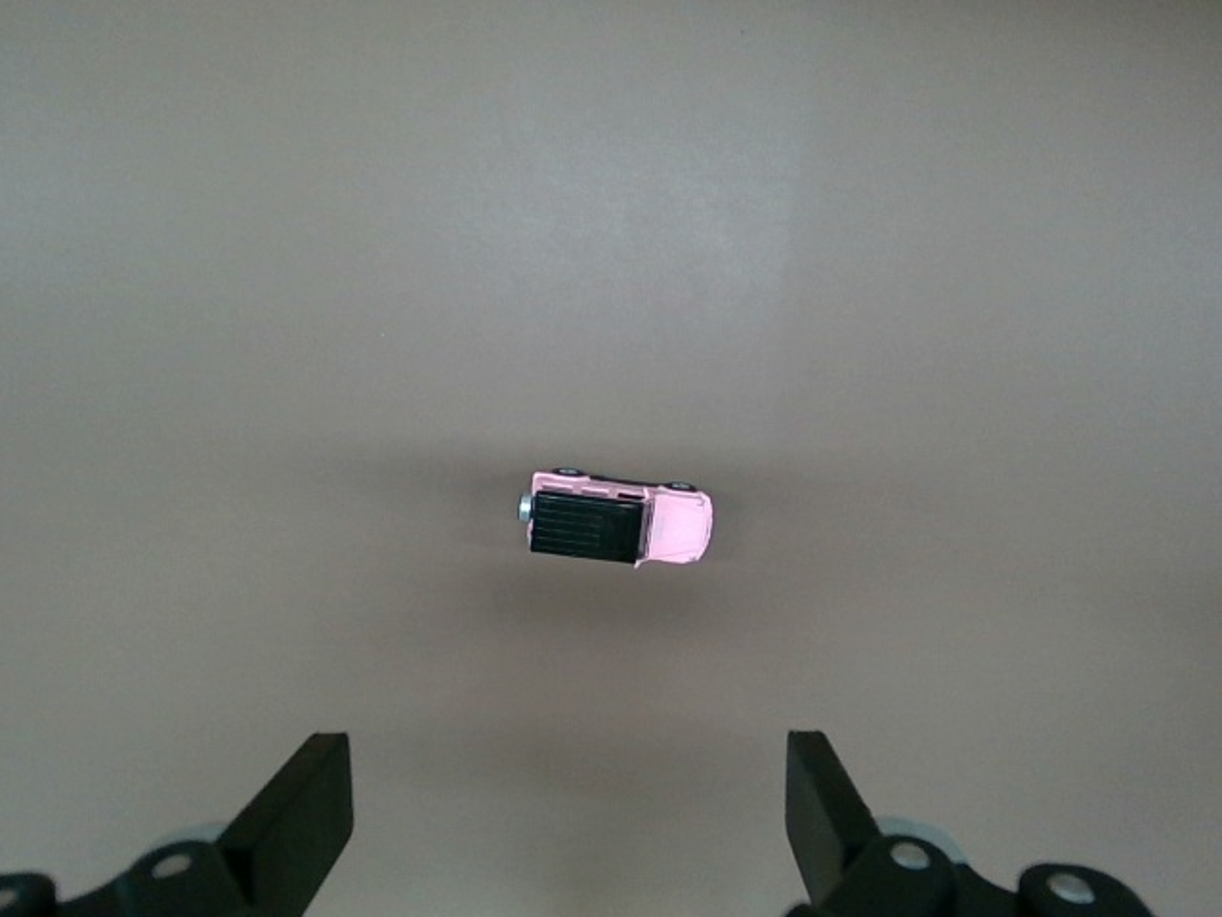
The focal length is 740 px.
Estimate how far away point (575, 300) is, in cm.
50.5
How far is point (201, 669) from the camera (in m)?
0.557
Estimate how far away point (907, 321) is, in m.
0.505
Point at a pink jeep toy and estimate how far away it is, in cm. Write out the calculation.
Position in the image: (579, 514)
Edge pixels: (519, 505), (711, 530)
Size in pixels = √((711 − 519)² + (530 − 505)²) = 194 px
Real size ≈ 13.0 cm
Depth = focal length × real size / size in pixels = 740 × 13.0 / 194 = 49.6 cm
